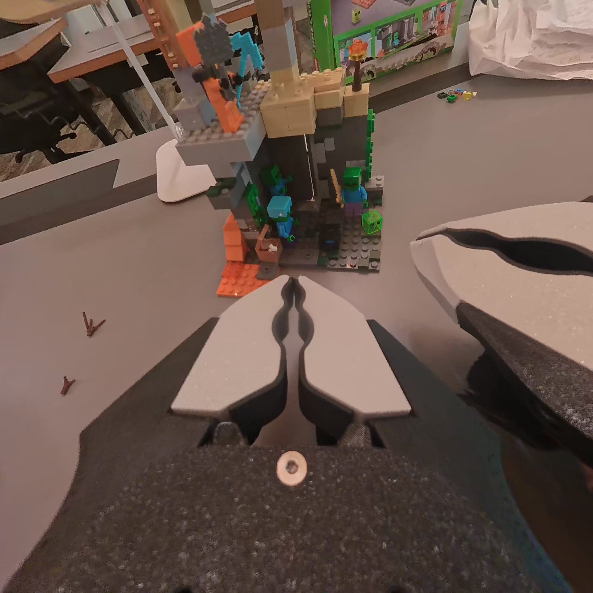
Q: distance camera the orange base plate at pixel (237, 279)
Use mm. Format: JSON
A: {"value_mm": 212}
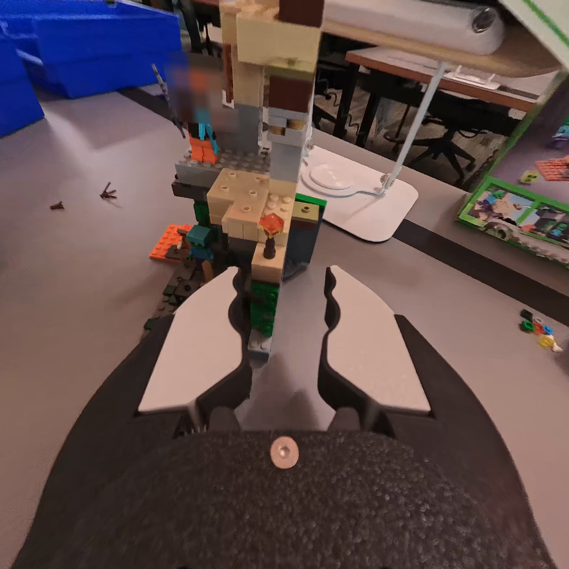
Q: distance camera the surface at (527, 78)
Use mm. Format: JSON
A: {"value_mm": 1159}
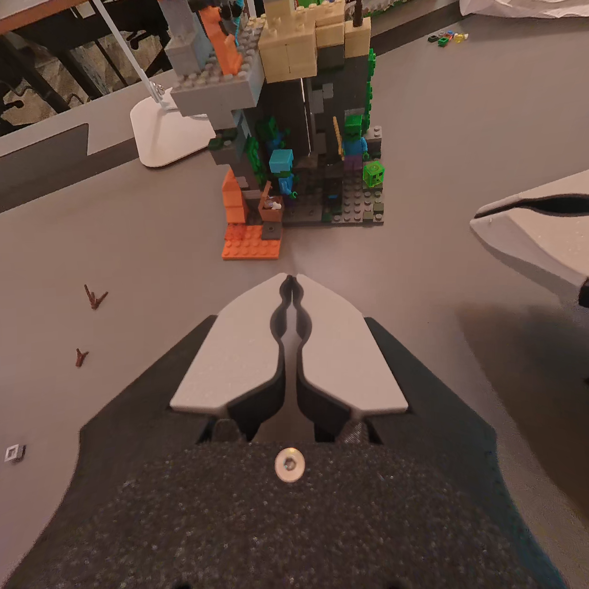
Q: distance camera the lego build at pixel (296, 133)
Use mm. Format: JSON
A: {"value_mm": 214}
